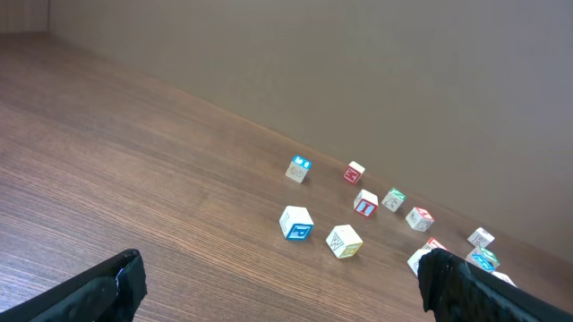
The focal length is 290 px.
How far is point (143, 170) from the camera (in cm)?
36.5
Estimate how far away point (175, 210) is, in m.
0.332
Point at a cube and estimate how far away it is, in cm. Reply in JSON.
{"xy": [343, 240], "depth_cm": 36.7}
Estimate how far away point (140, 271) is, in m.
0.094
